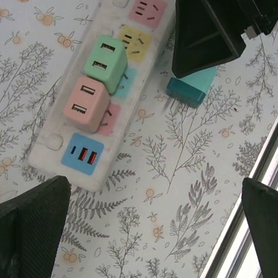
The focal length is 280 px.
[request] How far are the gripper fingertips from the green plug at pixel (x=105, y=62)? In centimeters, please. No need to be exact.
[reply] 14 cm.
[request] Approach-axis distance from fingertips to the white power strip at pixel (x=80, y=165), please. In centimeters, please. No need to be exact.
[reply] 8 cm.
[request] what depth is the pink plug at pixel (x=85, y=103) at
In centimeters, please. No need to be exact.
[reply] 24 cm.
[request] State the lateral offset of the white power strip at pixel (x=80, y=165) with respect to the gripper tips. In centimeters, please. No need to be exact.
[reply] Left: 7 cm.
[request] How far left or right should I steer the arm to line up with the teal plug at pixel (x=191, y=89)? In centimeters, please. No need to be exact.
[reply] Right: 4 cm.
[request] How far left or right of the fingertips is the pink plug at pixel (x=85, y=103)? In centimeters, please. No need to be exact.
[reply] Left: 6 cm.
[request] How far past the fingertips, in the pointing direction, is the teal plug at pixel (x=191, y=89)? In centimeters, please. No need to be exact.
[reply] 16 cm.
